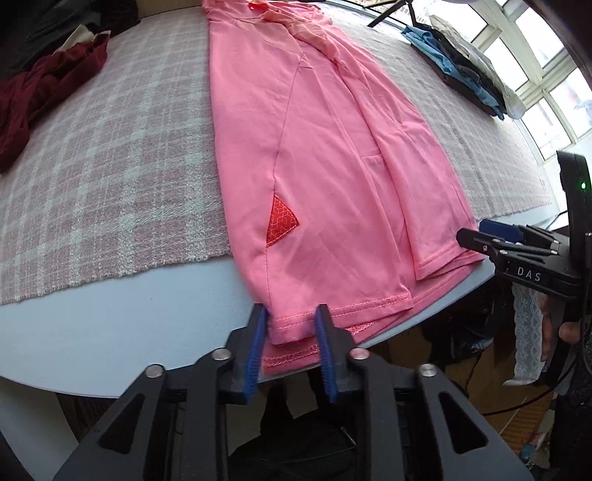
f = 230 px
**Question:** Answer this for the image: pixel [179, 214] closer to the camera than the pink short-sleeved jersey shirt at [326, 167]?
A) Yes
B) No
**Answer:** A) Yes

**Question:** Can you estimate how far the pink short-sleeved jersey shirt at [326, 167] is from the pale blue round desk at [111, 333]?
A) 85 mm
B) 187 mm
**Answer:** B) 187 mm

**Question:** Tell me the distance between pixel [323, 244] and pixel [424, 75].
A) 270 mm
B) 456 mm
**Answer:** B) 456 mm

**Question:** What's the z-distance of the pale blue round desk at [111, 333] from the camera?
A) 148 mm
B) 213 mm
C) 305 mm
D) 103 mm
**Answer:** D) 103 mm

